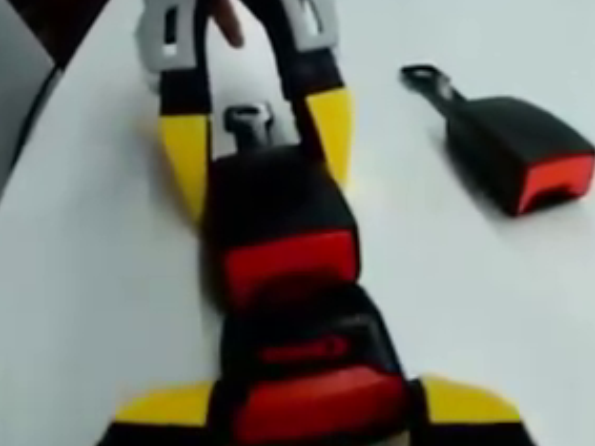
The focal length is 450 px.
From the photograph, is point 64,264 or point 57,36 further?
point 57,36

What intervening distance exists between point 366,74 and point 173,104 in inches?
6.40

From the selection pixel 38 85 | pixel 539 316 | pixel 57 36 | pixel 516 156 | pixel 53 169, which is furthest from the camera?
pixel 57 36

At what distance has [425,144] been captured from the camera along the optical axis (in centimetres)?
22.6

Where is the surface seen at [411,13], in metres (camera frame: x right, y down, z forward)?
(0.114, -0.207, 0.399)

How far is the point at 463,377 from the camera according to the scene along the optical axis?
13.1 cm

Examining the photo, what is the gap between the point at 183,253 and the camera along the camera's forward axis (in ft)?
0.597

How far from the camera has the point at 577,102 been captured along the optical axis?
0.837 feet

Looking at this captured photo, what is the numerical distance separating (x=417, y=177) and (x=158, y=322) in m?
0.133

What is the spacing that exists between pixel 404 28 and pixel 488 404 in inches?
14.00

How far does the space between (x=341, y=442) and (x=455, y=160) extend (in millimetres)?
155

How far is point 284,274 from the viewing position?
0.142 metres

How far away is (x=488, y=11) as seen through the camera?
405 mm

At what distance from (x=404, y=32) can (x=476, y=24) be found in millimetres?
83

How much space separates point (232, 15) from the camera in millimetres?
244

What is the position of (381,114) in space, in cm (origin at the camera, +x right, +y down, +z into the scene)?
(4.9, -6.3, 25.2)

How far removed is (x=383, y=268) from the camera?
16.8 cm

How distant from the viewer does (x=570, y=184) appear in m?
0.170

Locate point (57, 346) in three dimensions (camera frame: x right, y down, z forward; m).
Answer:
(-0.091, 0.048, 0.149)

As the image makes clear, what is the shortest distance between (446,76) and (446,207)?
128 millimetres

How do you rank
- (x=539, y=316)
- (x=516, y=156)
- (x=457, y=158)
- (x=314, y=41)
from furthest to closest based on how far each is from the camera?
(x=457, y=158), (x=314, y=41), (x=516, y=156), (x=539, y=316)

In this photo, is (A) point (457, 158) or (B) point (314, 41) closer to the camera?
(B) point (314, 41)
